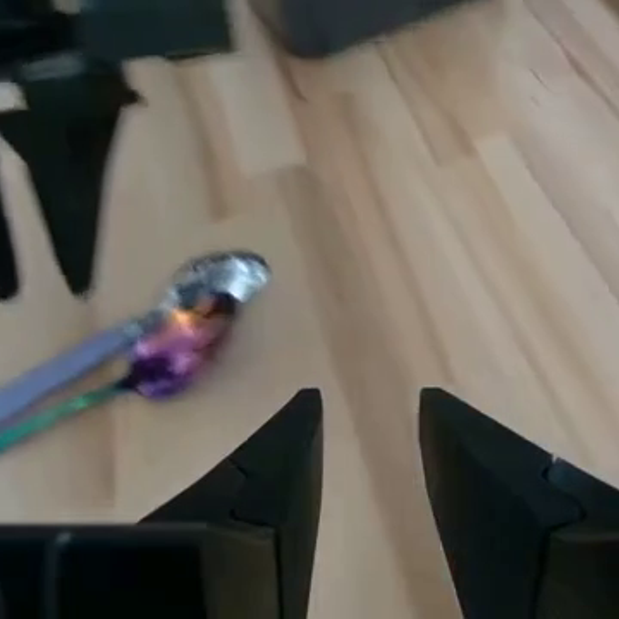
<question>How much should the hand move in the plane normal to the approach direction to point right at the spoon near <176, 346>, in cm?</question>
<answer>left by 8.0 / down by 5.0</answer>
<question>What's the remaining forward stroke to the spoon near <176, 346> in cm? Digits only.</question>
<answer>14.2</answer>
